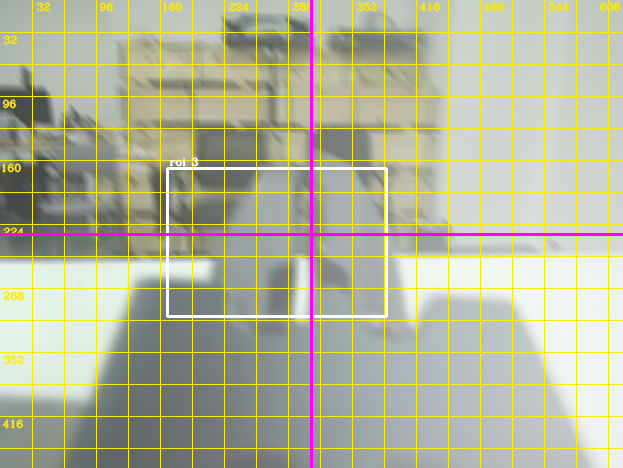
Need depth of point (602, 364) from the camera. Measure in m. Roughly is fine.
Roughly 0.4 m
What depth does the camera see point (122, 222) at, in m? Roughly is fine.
Roughly 3.1 m
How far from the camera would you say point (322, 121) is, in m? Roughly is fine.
Roughly 3.0 m
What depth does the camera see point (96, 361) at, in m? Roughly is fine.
Roughly 0.4 m
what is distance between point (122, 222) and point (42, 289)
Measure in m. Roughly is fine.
Roughly 2.7 m
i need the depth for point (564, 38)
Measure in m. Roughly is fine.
Roughly 2.6 m
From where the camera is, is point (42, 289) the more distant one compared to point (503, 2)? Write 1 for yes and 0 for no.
0
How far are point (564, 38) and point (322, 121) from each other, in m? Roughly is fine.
Roughly 1.5 m
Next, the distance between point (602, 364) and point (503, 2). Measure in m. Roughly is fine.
Roughly 2.8 m
